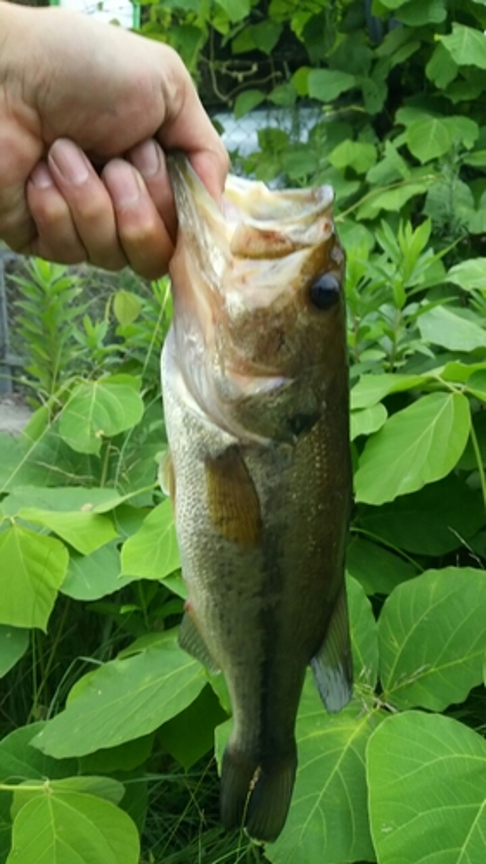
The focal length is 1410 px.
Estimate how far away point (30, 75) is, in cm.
63.4
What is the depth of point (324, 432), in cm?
57.8
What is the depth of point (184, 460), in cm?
58.4
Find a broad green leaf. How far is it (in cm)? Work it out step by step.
Position in the image: (125, 700)
Edge pixels: (40, 749), (194, 660)
Size in the image = sqrt((194 - 40)**2 + (749 - 660)**2) = 178 px
Physical size ~ 9.5 cm
Distance = focal length * physical size / size in the image = 1410 * 9.5 / 178 = 75.3 cm
